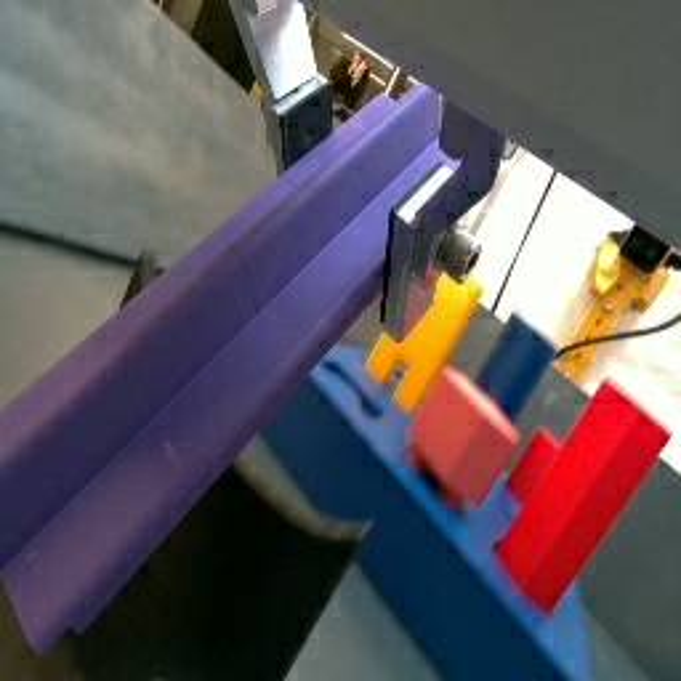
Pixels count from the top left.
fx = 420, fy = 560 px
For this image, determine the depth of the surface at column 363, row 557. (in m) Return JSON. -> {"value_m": 0.25}
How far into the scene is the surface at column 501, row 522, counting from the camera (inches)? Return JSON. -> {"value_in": 12}
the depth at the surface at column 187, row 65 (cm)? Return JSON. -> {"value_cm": 44}
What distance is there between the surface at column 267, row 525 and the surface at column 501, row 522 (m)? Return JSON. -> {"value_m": 0.23}
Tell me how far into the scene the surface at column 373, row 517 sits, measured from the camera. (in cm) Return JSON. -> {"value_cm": 25}
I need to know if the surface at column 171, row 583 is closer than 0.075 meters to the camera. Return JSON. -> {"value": false}
